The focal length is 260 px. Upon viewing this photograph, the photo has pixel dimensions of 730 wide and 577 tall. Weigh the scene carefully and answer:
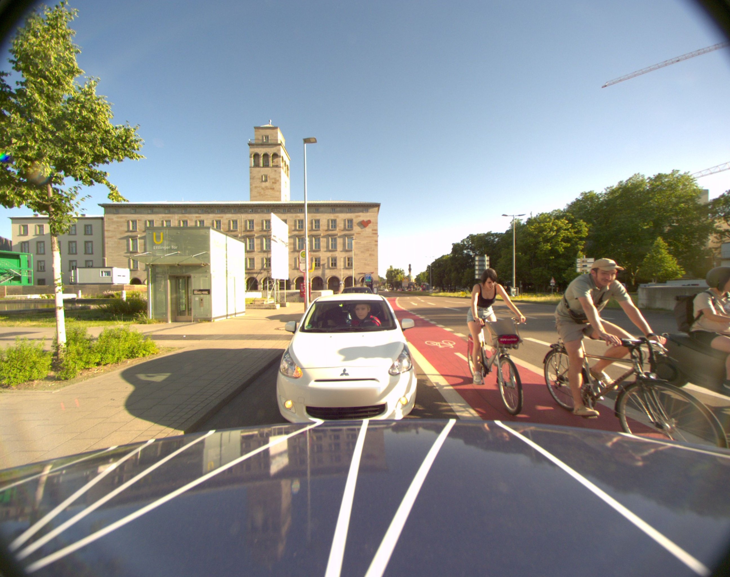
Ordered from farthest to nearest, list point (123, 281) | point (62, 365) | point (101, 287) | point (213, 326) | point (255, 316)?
point (123, 281) > point (101, 287) > point (255, 316) > point (213, 326) > point (62, 365)

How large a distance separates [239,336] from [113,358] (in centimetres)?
365

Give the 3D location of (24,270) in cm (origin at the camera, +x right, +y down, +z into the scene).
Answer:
(-6331, -375, 4738)

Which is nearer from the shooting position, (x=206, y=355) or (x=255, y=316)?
(x=206, y=355)

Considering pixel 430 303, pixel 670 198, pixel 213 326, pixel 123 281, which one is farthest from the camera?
pixel 670 198

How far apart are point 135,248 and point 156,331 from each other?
64475 mm

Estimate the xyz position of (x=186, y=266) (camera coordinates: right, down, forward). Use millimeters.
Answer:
(-7799, -1080, 11139)

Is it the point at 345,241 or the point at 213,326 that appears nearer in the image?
the point at 213,326

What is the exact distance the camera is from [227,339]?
8119mm

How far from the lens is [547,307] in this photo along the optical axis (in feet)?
55.4

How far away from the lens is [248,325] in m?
11.3

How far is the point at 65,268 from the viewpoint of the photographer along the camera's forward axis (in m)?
58.3

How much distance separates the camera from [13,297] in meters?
36.4

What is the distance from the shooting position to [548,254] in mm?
50921

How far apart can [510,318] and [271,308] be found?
17.5 metres

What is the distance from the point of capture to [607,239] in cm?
5372

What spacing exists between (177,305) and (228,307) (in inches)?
81.3

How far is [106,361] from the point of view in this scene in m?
4.90

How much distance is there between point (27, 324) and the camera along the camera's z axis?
35.7 ft

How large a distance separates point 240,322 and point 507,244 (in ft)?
242

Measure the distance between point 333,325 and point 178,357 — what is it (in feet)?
13.6

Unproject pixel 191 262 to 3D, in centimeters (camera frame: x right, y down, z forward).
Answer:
(-746, -122, 1090)

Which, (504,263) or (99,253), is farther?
(99,253)
